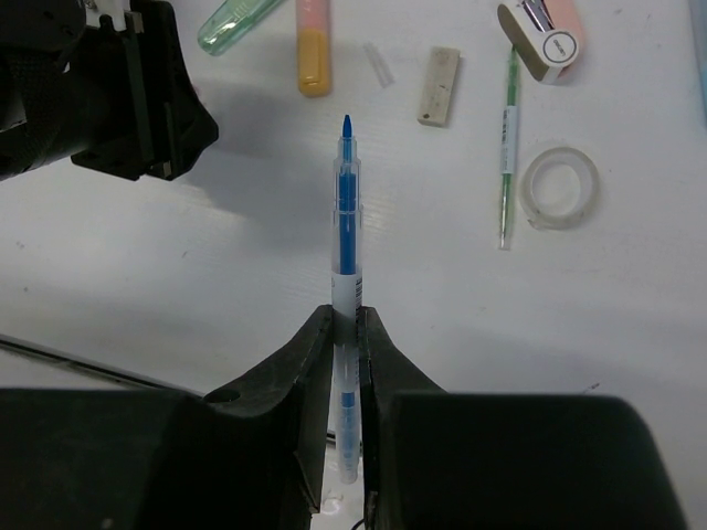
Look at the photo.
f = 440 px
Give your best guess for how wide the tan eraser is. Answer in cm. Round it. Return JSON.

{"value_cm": 2}

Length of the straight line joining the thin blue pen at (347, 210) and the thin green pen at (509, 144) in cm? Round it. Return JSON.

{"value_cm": 22}

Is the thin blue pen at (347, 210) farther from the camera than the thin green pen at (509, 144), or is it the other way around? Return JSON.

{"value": "thin green pen"}

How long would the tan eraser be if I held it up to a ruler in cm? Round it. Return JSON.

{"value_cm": 6}

